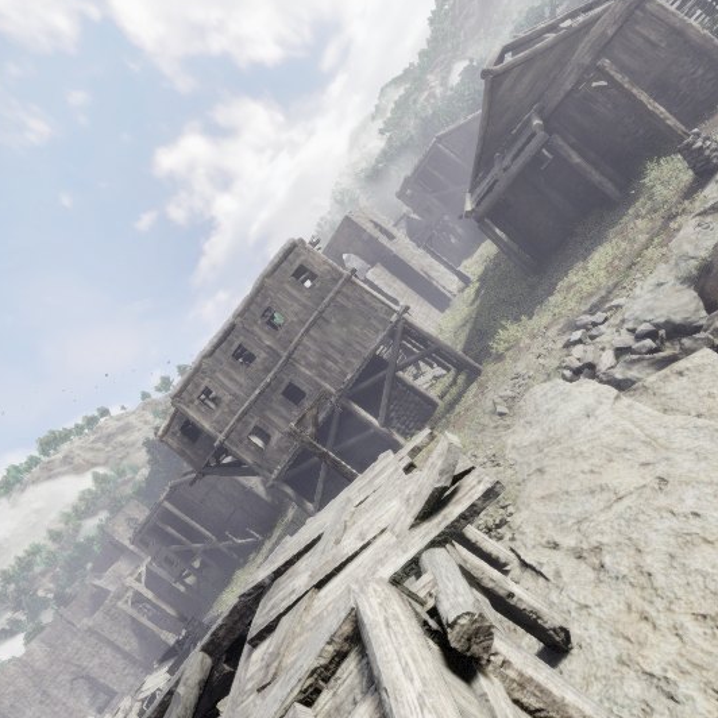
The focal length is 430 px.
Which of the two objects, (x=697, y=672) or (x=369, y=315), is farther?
(x=369, y=315)

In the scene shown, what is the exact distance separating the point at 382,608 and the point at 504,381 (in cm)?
1433

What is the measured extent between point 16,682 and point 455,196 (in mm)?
74540

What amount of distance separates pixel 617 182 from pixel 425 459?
15110 millimetres

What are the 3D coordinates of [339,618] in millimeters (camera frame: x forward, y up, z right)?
(3250, -1997, -151)

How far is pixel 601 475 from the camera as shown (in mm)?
7903

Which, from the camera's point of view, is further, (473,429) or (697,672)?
(473,429)

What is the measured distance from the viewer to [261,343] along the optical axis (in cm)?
1899

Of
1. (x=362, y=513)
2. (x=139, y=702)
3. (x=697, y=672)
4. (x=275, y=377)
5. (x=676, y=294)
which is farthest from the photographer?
(x=139, y=702)

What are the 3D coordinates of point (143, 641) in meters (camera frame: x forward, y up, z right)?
(39.04, -26.30, -20.01)

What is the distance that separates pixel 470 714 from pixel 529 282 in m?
22.0

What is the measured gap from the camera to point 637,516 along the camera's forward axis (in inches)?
250

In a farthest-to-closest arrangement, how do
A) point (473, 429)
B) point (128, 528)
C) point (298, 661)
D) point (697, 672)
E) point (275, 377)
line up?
point (128, 528) > point (275, 377) > point (473, 429) > point (697, 672) > point (298, 661)

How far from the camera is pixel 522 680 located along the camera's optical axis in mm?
3186

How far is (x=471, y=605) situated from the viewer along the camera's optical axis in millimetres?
2949

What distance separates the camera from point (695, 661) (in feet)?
14.4

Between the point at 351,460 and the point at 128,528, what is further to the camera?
the point at 128,528

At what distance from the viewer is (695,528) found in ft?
18.1

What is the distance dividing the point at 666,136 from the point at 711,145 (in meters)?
6.22

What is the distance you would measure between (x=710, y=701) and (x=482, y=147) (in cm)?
2227

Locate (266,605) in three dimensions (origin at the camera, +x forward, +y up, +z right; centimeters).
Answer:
(581, -339, -127)

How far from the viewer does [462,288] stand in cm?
3784

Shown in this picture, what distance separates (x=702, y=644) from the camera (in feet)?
14.9
